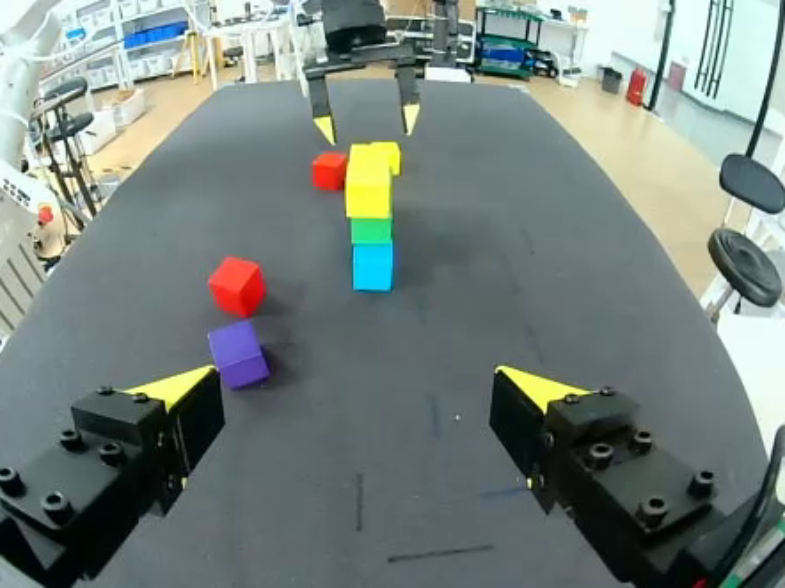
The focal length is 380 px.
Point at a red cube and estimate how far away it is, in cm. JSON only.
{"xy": [237, 283], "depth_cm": 25.9}
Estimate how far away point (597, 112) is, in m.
2.999
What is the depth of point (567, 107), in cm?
300.4
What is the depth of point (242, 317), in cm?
27.1
